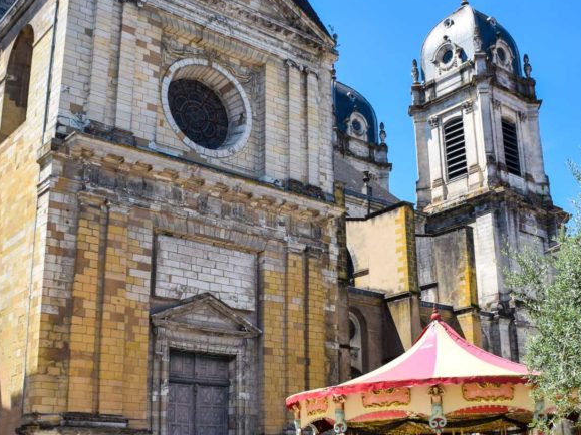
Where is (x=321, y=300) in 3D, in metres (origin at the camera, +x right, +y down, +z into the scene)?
(0.84, 2.22, 21.15)

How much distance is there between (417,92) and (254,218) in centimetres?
2362

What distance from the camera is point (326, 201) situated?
862 inches

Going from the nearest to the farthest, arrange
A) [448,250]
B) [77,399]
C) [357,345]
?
[77,399]
[357,345]
[448,250]

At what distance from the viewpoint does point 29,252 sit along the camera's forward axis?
17.6m

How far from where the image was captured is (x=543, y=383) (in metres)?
9.52

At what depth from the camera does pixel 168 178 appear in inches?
751

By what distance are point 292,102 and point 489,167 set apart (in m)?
17.2

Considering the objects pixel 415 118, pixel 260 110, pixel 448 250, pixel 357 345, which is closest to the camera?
pixel 260 110

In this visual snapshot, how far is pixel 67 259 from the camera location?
17088 mm

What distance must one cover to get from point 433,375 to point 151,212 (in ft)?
29.2

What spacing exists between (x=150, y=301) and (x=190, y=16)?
7781 millimetres

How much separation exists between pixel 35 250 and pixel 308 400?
731 centimetres

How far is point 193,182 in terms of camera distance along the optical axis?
19.4 m

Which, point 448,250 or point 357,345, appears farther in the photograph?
point 448,250

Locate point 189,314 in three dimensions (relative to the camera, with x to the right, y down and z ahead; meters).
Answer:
(-2.38, 2.28, 18.71)

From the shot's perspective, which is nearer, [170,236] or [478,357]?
[478,357]

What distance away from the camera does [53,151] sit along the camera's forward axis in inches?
687

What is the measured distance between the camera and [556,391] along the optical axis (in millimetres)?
9152

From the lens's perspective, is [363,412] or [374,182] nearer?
[363,412]

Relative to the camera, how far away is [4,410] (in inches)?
659

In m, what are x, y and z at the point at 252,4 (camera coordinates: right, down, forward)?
(-1.06, -6.02, 22.73)

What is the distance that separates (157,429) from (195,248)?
4.40 meters
